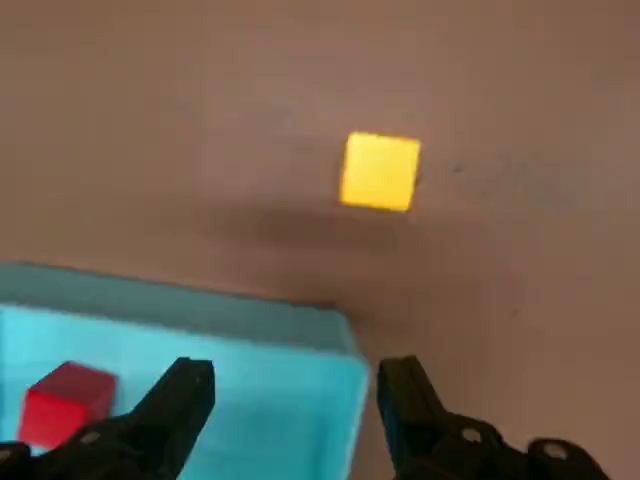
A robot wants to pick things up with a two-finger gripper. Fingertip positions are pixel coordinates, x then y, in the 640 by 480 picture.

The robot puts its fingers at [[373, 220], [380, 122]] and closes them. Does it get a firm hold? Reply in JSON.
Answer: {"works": true}

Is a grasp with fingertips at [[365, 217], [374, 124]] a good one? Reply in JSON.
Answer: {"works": true}

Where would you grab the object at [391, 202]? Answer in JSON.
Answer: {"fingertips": [[327, 166], [419, 177]]}

